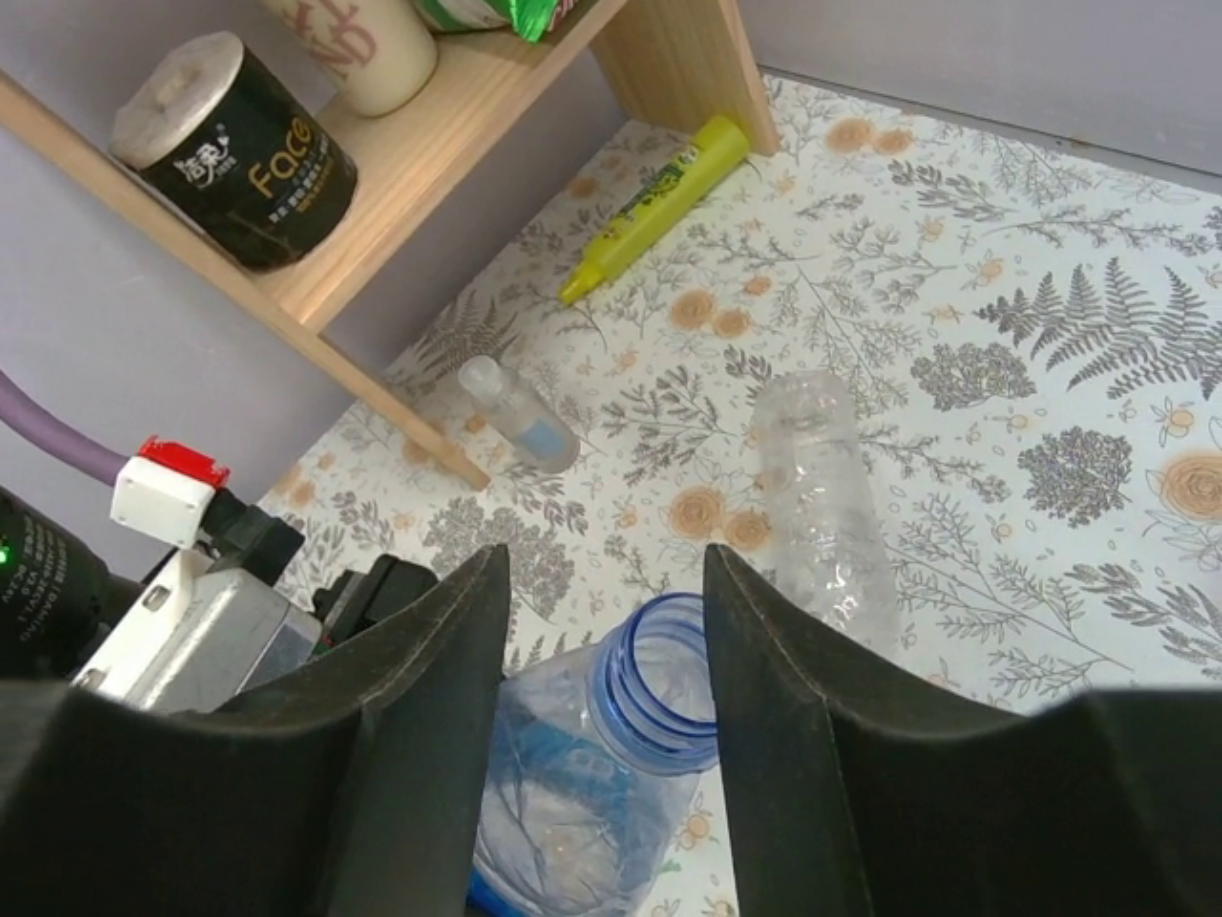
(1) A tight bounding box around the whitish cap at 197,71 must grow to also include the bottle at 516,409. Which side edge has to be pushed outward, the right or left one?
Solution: right
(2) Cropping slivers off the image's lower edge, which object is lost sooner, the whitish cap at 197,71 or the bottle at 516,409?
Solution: the bottle
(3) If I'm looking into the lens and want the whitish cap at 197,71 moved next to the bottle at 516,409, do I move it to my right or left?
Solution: left
